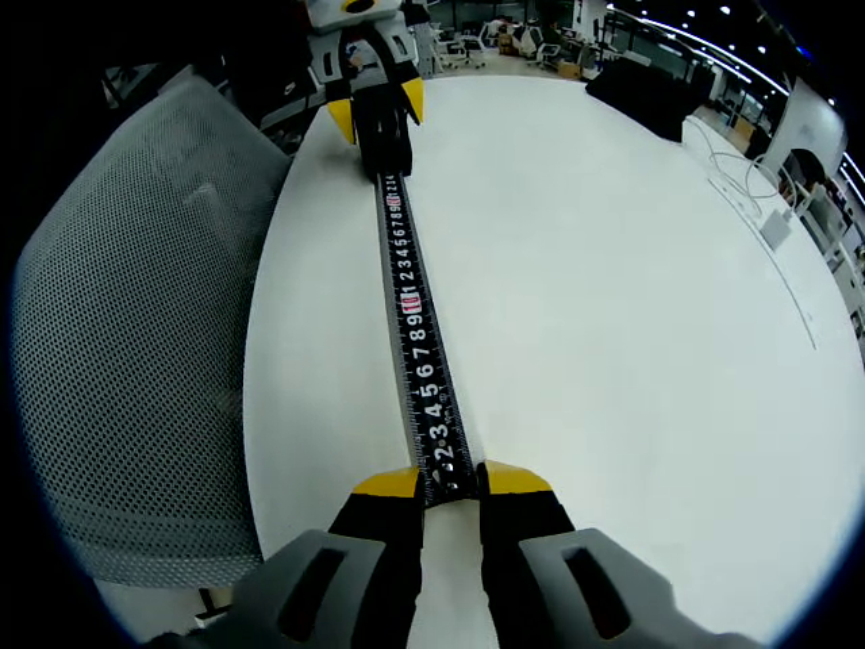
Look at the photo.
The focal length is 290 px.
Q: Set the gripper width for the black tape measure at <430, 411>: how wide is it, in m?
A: It's about 0.026 m across.
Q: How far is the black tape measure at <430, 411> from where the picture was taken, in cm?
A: It's about 13.1 cm away.
